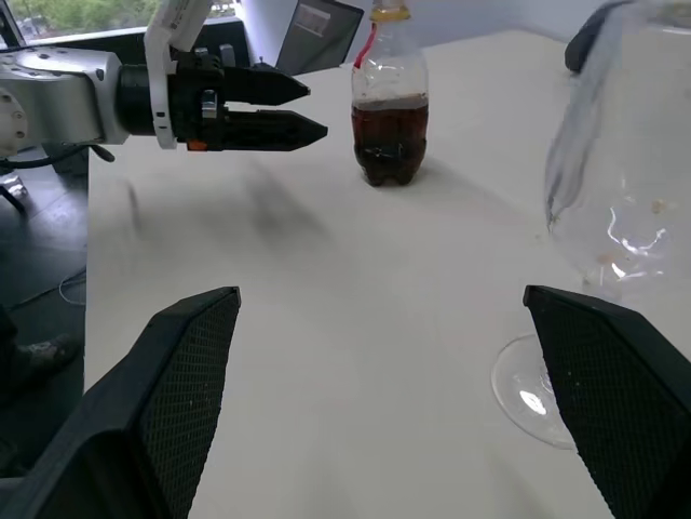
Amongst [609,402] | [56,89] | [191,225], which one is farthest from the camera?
[191,225]

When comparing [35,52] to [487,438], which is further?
[35,52]

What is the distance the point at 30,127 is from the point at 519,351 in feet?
1.125

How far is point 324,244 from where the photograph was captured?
33.4 centimetres

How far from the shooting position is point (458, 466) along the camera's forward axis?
19.2 cm

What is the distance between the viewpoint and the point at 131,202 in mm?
406

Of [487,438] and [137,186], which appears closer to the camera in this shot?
[487,438]

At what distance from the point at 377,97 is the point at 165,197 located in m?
0.218

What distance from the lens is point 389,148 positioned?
367 millimetres

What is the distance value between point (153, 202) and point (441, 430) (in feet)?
1.074

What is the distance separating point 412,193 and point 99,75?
0.255m

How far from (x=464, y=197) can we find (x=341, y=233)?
0.114 metres

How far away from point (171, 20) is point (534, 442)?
312mm

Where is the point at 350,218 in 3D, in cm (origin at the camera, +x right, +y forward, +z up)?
(1.0, 35.8, 3.3)

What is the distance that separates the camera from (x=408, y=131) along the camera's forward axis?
36.0 centimetres

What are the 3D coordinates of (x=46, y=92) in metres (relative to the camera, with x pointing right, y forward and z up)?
(-0.189, 0.274, 0.107)

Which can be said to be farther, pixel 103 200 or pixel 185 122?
pixel 103 200

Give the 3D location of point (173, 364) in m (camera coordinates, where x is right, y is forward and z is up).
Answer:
(-0.026, 0.066, -0.017)

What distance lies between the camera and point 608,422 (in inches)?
2.85

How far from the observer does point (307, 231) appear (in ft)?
1.144

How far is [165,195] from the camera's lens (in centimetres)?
41.1

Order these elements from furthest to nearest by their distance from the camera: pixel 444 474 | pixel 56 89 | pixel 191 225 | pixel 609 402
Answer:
1. pixel 191 225
2. pixel 56 89
3. pixel 444 474
4. pixel 609 402

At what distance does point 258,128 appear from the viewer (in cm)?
29.6
